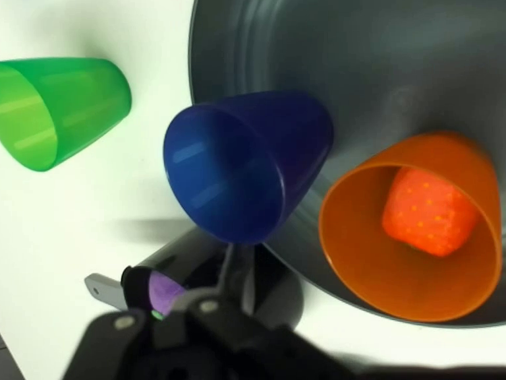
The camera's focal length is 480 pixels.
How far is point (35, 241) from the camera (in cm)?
57.9
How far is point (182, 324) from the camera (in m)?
0.113
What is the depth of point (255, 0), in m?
0.275
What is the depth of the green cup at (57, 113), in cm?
33.4
